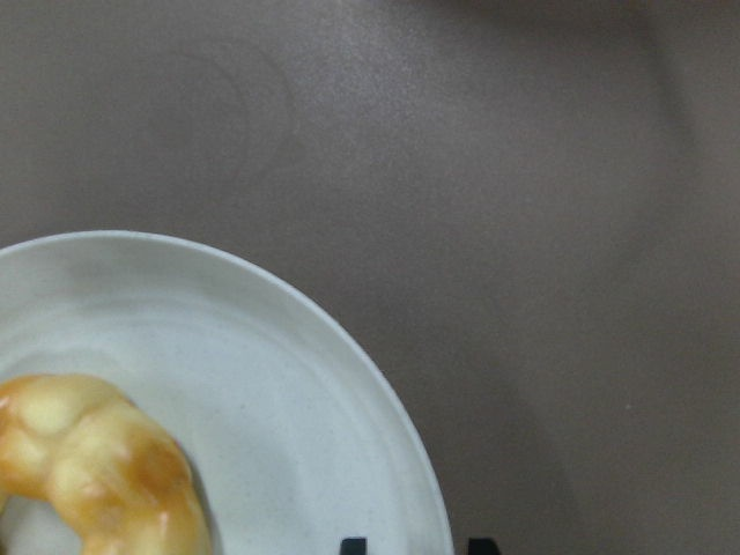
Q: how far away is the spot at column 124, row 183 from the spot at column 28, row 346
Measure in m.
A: ~0.061 m
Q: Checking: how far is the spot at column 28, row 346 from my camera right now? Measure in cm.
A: The depth is 16.9 cm.
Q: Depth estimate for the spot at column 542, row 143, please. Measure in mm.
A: I'd say 173 mm.
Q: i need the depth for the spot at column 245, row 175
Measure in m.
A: It's roughly 0.179 m from the lens.
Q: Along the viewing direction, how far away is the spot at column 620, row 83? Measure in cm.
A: It's roughly 17.2 cm from the lens.
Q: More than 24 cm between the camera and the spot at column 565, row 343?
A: no
